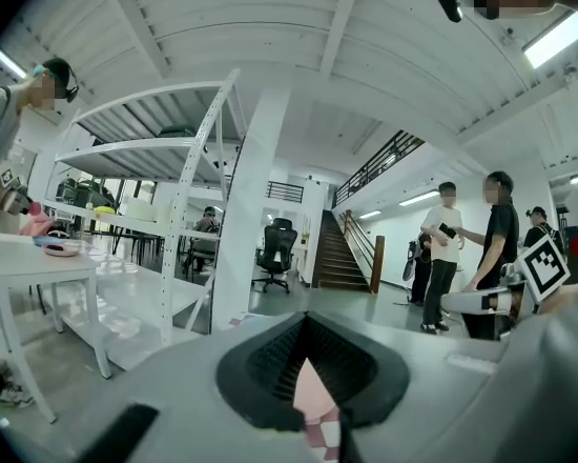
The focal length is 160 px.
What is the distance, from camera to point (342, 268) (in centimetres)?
364.4

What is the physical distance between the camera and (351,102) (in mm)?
1337

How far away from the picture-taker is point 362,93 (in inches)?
49.58

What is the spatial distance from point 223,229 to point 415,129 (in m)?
2.331

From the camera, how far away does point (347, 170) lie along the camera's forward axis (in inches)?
294.43

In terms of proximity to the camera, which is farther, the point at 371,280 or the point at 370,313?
the point at 371,280

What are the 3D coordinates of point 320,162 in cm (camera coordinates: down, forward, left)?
(-345.2, 742.0, -151.0)

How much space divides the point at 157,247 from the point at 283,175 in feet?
20.006

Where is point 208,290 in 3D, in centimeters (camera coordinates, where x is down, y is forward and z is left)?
(42.7, 104.9, 58.8)

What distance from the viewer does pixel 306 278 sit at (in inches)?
124.48

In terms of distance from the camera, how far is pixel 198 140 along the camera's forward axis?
2.072 feet

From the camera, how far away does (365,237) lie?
12.483 feet

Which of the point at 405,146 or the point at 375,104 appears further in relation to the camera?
the point at 405,146

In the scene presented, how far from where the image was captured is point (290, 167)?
25.653ft

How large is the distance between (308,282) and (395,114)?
3032 mm

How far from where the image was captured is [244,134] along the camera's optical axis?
1178 mm

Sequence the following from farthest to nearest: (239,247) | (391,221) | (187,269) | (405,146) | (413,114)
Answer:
(391,221)
(405,146)
(187,269)
(413,114)
(239,247)

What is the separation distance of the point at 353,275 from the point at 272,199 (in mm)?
4985

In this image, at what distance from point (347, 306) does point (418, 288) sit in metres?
1.627

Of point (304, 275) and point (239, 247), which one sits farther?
point (304, 275)

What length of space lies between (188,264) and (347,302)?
8.697 feet

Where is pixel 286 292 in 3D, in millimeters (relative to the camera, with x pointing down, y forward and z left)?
(980, 2457, 50)

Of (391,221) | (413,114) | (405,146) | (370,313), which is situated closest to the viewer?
(413,114)
